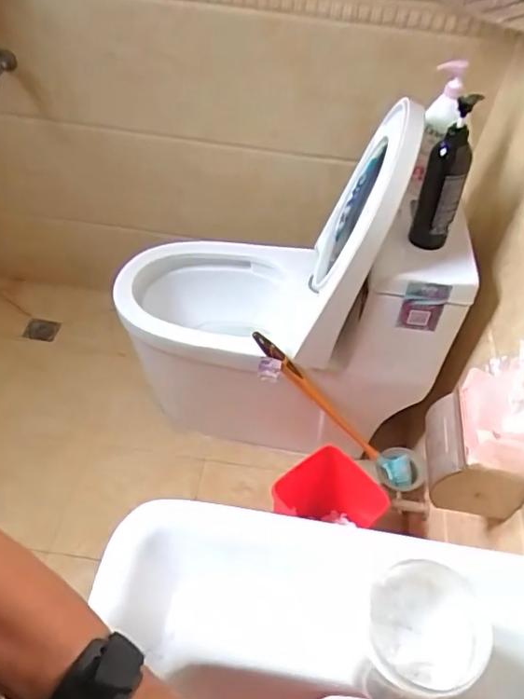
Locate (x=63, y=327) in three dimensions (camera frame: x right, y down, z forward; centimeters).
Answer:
(-55.8, -6.1, 155.7)

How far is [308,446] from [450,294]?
0.562 meters

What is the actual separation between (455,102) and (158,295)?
75.1cm

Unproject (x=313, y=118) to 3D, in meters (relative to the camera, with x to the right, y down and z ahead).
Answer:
(0.103, -0.460, 1.120)

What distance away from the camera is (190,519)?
470mm

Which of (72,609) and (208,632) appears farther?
(208,632)

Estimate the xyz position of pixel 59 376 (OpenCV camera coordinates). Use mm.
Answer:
(-556, 73, 1511)

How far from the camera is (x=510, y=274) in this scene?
953mm

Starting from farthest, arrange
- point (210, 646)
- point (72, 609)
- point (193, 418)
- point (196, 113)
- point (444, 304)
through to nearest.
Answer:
point (193, 418) > point (196, 113) > point (444, 304) > point (210, 646) > point (72, 609)

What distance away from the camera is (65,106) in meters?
1.337

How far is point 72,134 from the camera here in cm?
118.4

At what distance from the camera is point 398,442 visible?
49.84 inches

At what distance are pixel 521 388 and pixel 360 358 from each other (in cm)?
39.9

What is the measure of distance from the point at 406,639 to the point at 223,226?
3.640 ft

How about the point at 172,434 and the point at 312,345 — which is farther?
the point at 172,434

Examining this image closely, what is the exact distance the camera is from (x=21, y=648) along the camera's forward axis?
1.002 ft

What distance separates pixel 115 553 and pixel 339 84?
940 millimetres

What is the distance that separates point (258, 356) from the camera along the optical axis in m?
1.095

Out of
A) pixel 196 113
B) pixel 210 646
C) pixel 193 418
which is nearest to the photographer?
pixel 210 646

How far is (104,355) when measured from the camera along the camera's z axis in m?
1.499

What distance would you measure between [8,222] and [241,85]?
0.746 m

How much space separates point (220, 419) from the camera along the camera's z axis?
1378 mm

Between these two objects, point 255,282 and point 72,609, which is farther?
point 255,282
